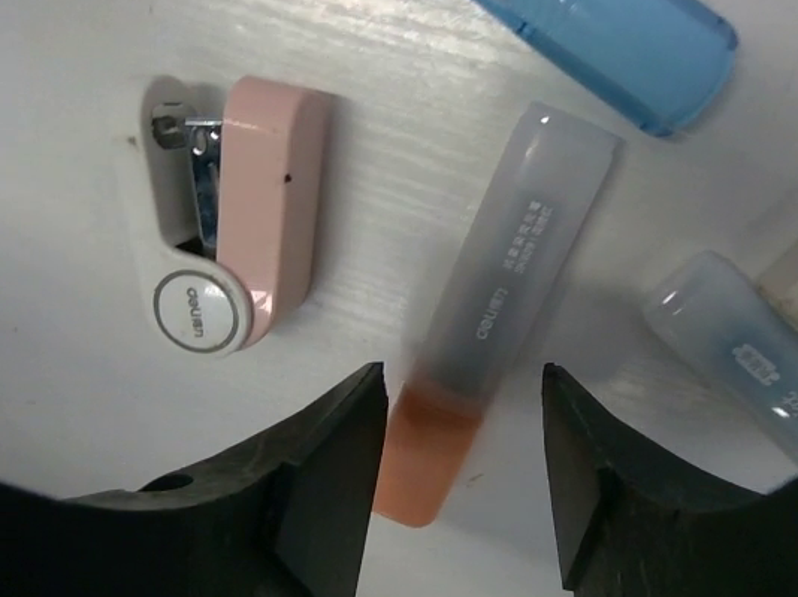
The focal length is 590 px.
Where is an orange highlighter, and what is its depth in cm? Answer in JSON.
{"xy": [556, 158], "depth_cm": 13.7}
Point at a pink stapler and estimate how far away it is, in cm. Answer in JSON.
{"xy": [221, 193], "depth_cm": 13.0}
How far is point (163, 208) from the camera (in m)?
0.13
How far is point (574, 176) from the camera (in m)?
0.14
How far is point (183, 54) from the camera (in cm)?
14.3
